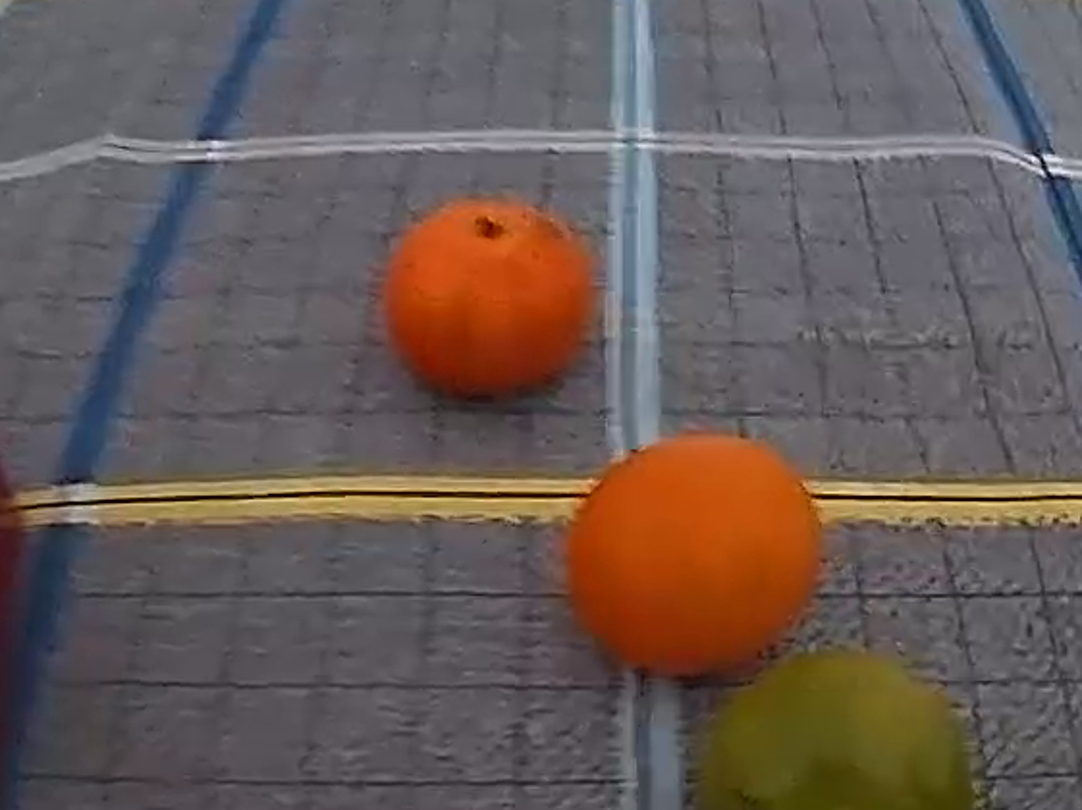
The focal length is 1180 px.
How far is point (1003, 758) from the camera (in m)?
0.176
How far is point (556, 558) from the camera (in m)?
0.194
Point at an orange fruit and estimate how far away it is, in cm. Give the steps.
Location: (695, 539)
Edges: (566, 555), (818, 555)
Apparent span = 818 - 566 = 252 px
Physical span ≈ 3.7 cm
Distance from the camera = focal length × physical span / apparent span = 1180 × 3.7 / 252 = 17.3 cm
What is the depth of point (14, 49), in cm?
28.9
